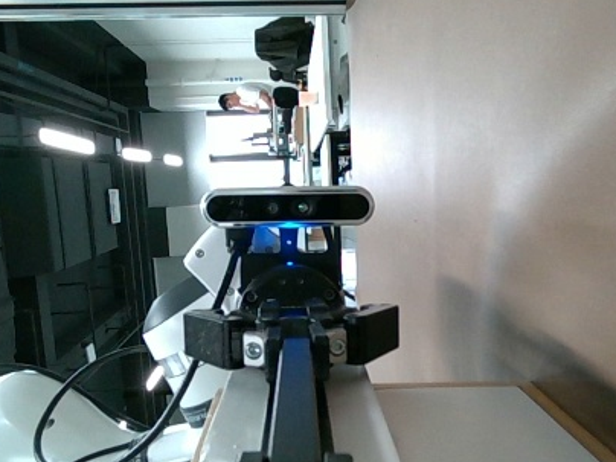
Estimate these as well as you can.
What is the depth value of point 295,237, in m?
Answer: 0.368
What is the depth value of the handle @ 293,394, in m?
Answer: 0.192
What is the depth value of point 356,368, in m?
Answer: 0.288
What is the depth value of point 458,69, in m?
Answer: 0.563
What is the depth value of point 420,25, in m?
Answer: 0.711
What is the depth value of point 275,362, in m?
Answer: 0.263
